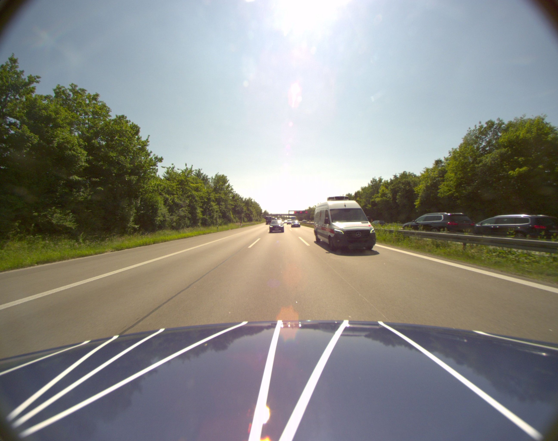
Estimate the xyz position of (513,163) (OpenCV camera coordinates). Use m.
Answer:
(29.59, -7.55, 24.87)

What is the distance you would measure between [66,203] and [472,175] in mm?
44792

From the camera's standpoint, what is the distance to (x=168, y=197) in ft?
82.7

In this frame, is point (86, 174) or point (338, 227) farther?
point (86, 174)

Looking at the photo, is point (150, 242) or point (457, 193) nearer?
point (150, 242)

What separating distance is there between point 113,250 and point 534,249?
18766 mm

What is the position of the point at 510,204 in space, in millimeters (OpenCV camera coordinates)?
(29910, -2378, 25422)

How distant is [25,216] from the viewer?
36.6 feet

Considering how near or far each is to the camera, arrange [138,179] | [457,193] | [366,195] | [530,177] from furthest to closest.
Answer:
[366,195] > [457,193] > [530,177] > [138,179]

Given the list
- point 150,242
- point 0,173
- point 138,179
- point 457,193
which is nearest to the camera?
point 0,173

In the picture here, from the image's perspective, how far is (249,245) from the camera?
13401 mm

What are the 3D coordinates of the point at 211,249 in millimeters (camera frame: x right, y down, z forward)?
(-4262, 1657, 12090)

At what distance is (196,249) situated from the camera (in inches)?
501

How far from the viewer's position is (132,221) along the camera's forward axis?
57.9 feet

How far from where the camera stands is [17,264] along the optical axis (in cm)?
819

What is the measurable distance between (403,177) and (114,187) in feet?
182

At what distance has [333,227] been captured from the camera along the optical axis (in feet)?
38.7

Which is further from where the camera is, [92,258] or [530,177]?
[530,177]

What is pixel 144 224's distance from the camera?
2079 centimetres

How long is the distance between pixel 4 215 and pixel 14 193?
167cm

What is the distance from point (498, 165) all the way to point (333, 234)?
95.0 feet

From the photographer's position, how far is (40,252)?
10823 millimetres

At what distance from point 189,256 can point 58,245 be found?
9313mm
